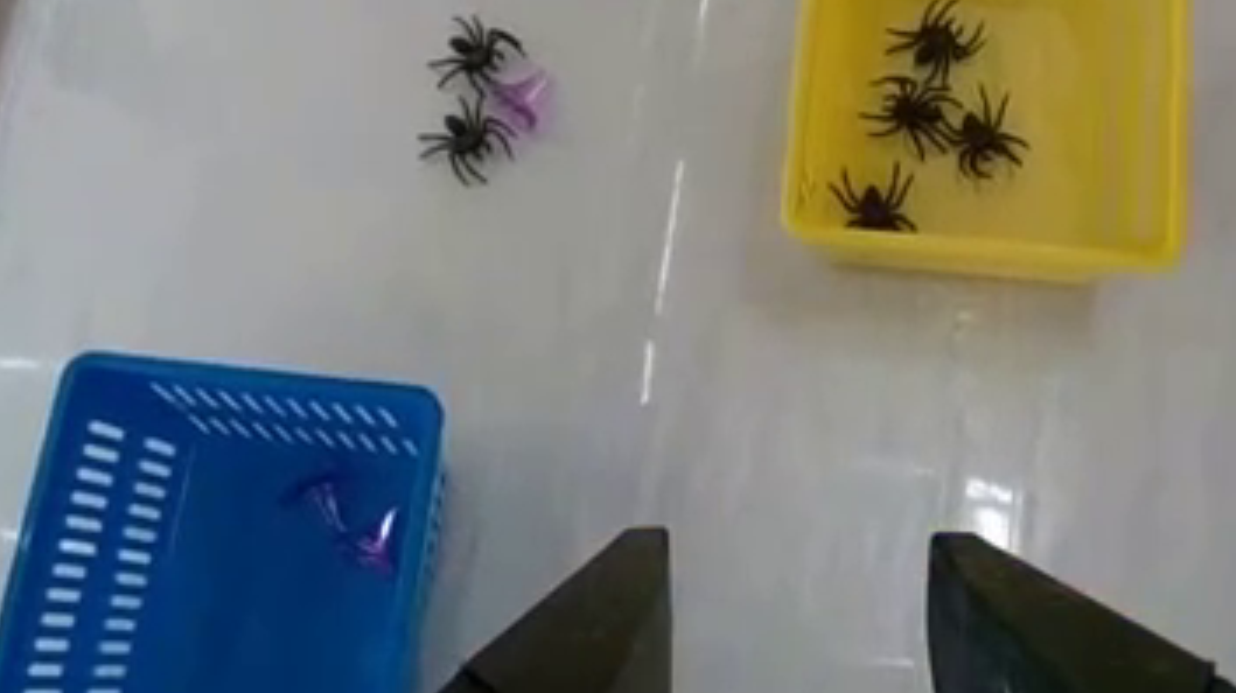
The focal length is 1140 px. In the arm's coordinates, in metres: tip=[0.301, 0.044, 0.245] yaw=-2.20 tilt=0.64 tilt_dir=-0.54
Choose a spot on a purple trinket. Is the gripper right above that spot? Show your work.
Purple trinket: pixel (372, 544)
Spot straight below the gripper: (791, 674)
Gap right in the image ≈ -0.132 m
Gap up in the image ≈ 0.041 m
Image right, in the arm's axes = (cos(yaw), sin(yaw)) = (cos(-2.20), sin(-2.20)) = (-0.589, -0.808)
Image up, in the arm's axes = (-sin(yaw), cos(yaw)) = (0.808, -0.589)
Move = gap right × image right + gap up × image up = -0.132 × (-0.589, -0.808) + 0.041 × (0.808, -0.589) = (0.111, 0.083) m
Goal = tip + move = (0.301, 0.044) + (0.111, 0.083) = (0.412, 0.127) m
Distance to move = √(0.111² + 0.083²) = 0.139 m
Lined up (within 0.02 m)? 0.139 ≥ 0.02, so no
